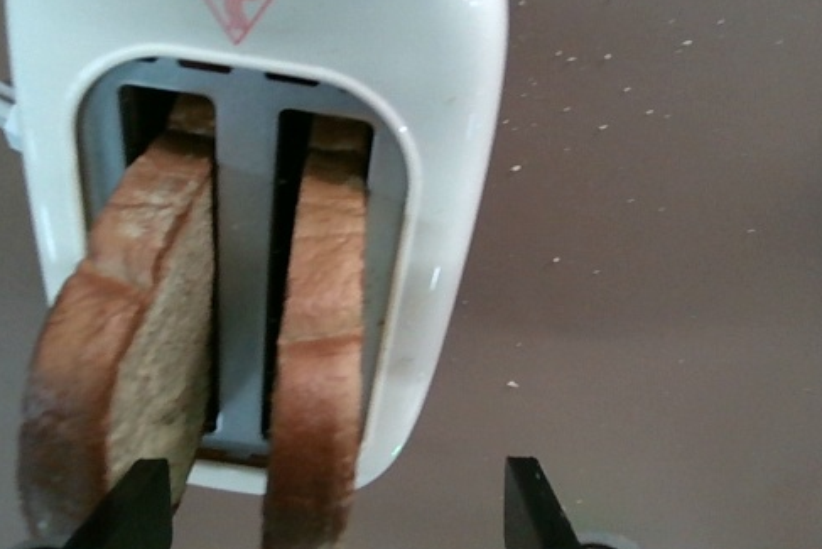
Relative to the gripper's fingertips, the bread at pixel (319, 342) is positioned 2 mm to the left, 43 mm up and 30 mm back.
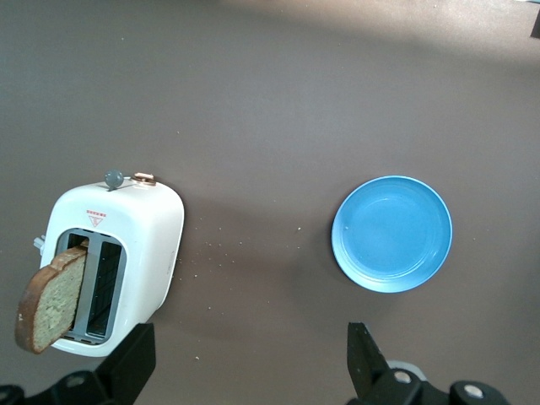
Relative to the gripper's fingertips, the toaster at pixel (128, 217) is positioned 163 mm to the left, 29 mm up and 230 mm forward.
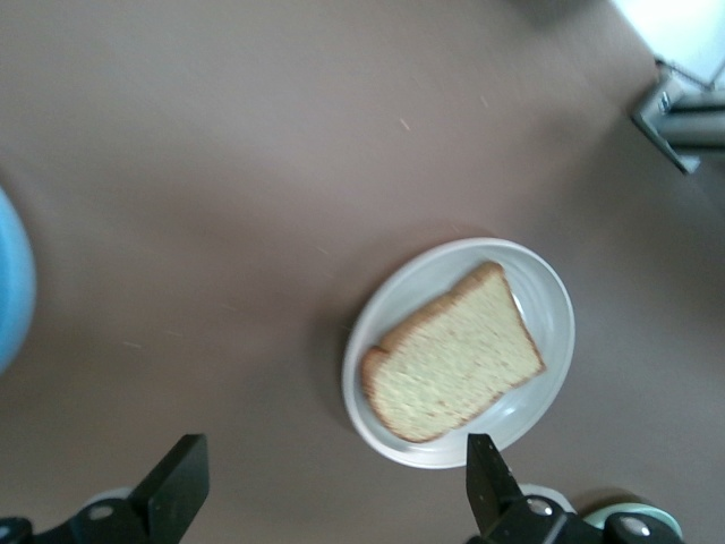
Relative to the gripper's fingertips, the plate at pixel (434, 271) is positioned 62 mm to the right, 51 mm up and 180 mm forward.
